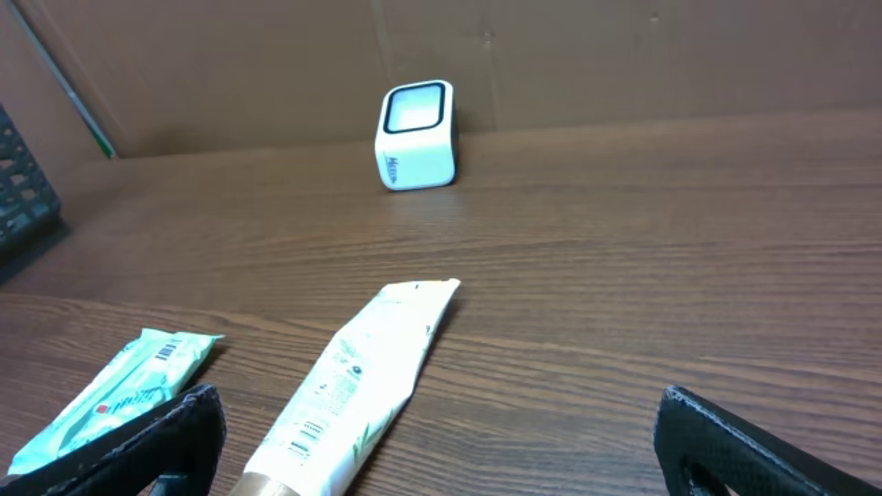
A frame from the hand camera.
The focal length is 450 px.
the tube at pixel <353, 393> axial distance ahead of gripper = 5.4 in.
end effector to the teal packet axial = 7.5 in.
left or right from the jaws to the tube at pixel <353, 393> = Left.
gripper lateral delta to the teal packet = Left by 8.6 in.
